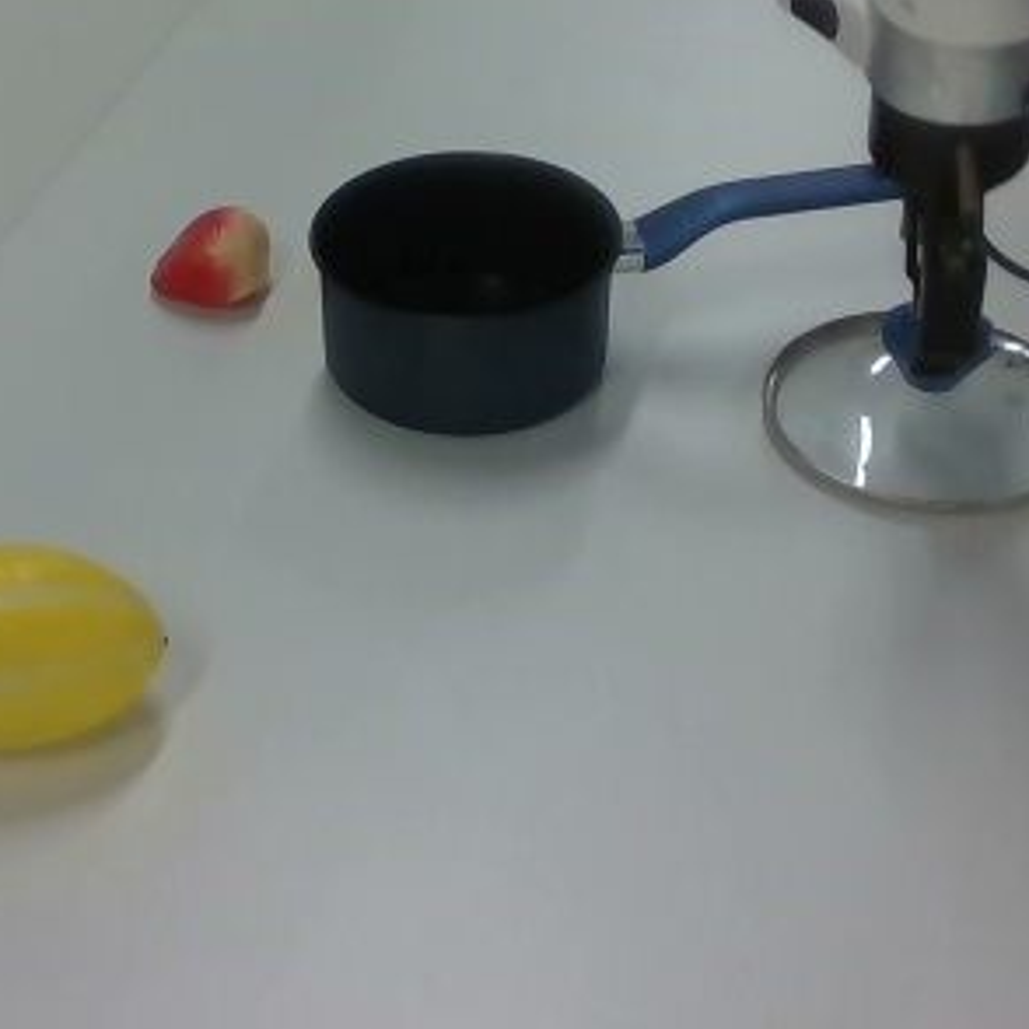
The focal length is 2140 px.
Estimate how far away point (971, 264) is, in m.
0.98
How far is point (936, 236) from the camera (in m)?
1.00
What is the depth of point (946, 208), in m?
0.99
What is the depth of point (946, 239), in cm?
99.4
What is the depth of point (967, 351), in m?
1.01
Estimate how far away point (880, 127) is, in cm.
98.6
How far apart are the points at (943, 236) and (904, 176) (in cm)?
3.6
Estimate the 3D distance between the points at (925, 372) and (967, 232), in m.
0.09
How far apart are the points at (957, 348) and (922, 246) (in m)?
0.05
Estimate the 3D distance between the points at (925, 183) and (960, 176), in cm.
1.7
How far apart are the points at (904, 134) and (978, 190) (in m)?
0.04
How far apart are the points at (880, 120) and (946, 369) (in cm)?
14.1
